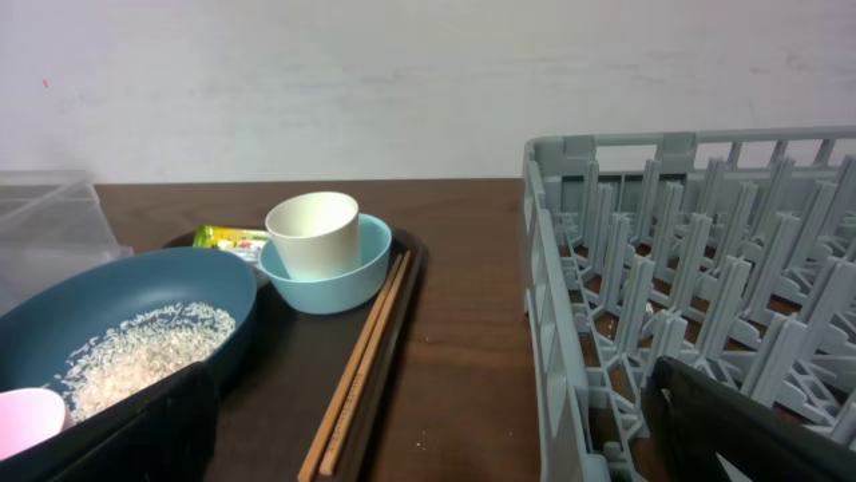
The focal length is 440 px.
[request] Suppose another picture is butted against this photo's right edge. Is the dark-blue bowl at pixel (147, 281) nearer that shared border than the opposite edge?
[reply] No.
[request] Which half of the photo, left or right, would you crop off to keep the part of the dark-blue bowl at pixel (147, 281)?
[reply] Right.
